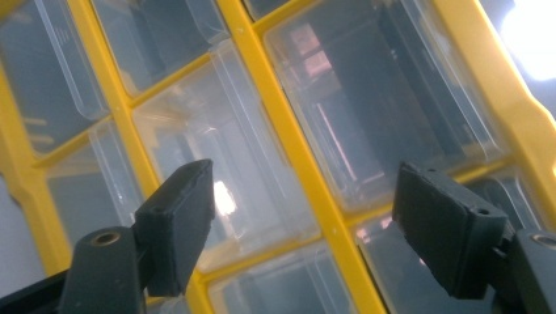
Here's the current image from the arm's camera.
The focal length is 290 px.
The 3D distance between the point at <518, 195> and the point at <501, 68> comes to 5.7 cm.
The range from the camera to the point at <319, 203> is 15.2 cm.
Looking at the point at <262, 202> and the point at <470, 173>, the one further back is the point at <262, 202>.
